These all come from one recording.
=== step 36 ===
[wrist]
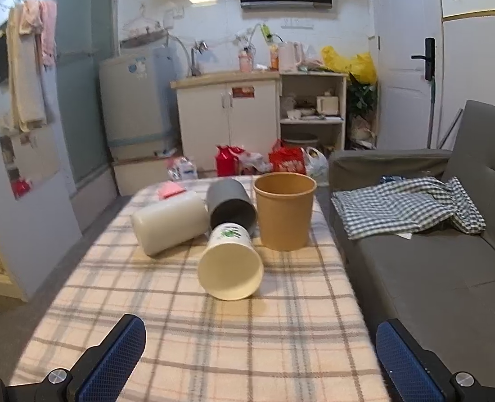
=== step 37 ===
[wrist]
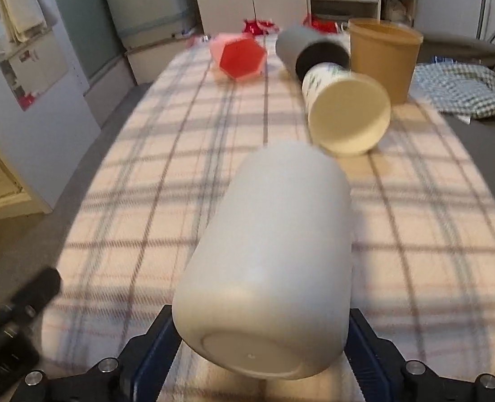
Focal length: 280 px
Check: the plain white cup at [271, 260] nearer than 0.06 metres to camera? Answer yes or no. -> no
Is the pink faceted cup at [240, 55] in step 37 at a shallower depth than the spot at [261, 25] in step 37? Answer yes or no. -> yes
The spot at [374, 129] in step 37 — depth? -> about 0.22 metres
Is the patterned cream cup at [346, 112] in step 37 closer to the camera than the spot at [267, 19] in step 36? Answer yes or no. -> yes
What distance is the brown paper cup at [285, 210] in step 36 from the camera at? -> about 0.35 metres
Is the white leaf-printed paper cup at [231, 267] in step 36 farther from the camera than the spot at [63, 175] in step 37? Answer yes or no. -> no
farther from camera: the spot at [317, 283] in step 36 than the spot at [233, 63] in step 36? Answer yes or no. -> no
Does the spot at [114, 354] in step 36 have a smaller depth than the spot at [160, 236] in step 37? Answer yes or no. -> yes
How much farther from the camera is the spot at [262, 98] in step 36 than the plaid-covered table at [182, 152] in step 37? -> 1.58 metres
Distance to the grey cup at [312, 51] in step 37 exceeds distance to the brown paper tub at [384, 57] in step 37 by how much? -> about 0.06 metres
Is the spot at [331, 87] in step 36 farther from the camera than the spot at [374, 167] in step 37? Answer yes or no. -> yes
